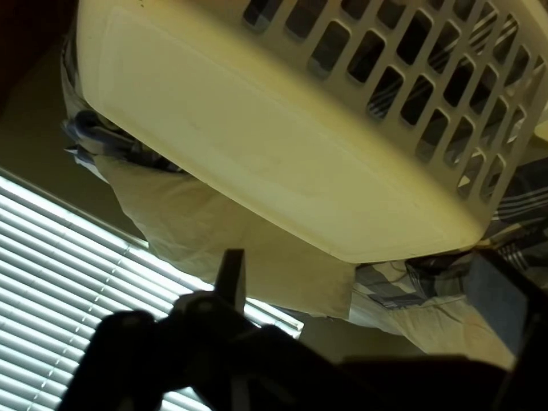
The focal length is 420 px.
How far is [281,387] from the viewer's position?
0.08 metres

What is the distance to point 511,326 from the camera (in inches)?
5.17

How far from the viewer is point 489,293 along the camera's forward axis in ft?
0.48

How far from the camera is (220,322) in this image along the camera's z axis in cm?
10.8

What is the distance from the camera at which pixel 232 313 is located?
0.11m

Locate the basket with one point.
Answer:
[268,149]

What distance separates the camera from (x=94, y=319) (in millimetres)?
1367

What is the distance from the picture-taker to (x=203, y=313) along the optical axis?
11.3 centimetres
